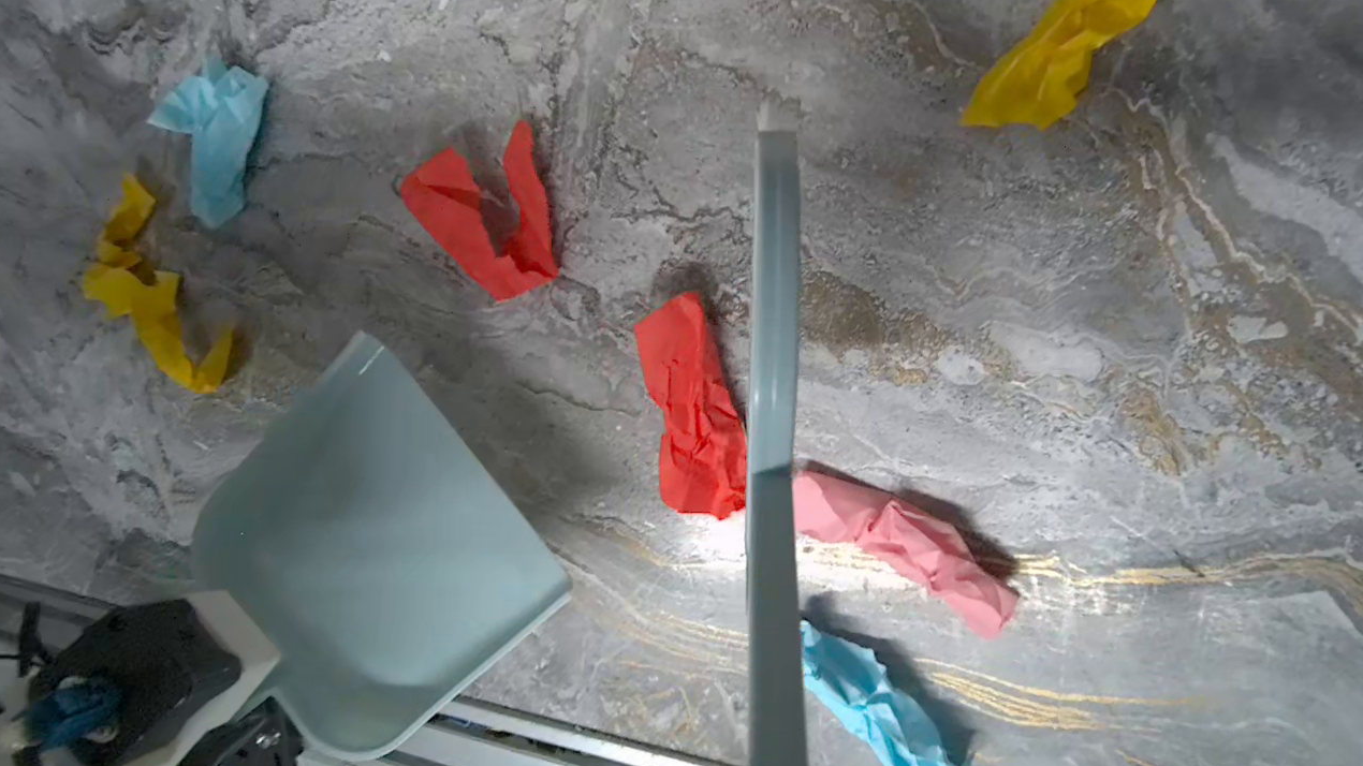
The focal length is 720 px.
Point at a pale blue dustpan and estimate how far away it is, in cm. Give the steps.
Position in the image: (366, 541)
Edge pixels: (258, 445), (464, 687)
Apparent size = sqrt((464 - 258)**2 + (687 - 445)**2) = 318 px
Physical size ~ 12.5 cm
Depth = focal length * physical size / apparent size = 720 * 12.5 / 318 = 28.3 cm
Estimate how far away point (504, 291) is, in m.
0.31
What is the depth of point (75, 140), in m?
0.42
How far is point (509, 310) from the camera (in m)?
0.33
